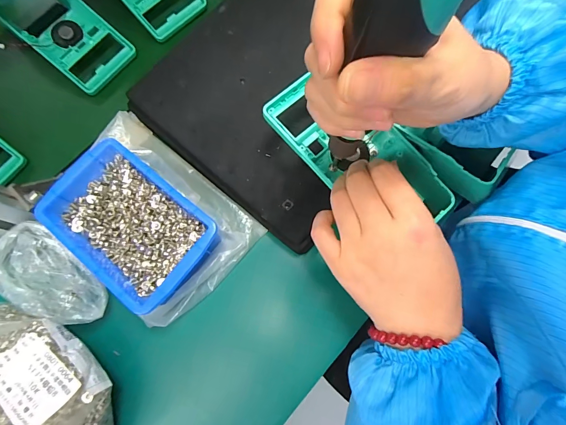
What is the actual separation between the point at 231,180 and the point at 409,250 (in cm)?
17.8

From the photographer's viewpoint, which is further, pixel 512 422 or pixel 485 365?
pixel 485 365

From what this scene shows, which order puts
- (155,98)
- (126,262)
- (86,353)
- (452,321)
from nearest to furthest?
(452,321) < (86,353) < (126,262) < (155,98)

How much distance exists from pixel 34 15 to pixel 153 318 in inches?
17.51

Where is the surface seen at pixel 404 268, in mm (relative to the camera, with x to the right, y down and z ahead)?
(80, 37, 216)

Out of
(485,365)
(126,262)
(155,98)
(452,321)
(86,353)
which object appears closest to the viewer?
(485,365)

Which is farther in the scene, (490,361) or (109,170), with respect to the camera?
(109,170)

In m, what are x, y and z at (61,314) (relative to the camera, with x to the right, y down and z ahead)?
(-0.194, 0.089, 0.286)

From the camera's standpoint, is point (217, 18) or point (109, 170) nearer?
point (109, 170)

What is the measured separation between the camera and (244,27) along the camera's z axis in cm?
35.9

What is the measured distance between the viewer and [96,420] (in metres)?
0.26

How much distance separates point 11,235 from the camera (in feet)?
0.99

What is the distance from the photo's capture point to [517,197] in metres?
0.25

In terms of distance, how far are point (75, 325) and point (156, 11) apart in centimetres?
36.9

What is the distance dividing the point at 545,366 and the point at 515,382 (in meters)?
0.02

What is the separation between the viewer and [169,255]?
299mm

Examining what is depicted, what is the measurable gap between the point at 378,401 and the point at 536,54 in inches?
9.46

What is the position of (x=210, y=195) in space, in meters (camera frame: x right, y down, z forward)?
(-0.074, -0.017, 0.334)

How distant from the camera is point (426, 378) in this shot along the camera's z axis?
0.21 meters

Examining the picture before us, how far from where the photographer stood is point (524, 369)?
0.623 ft

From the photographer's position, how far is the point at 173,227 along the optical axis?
1.030ft

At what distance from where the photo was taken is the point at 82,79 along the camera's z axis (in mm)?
390

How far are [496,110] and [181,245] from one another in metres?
0.27
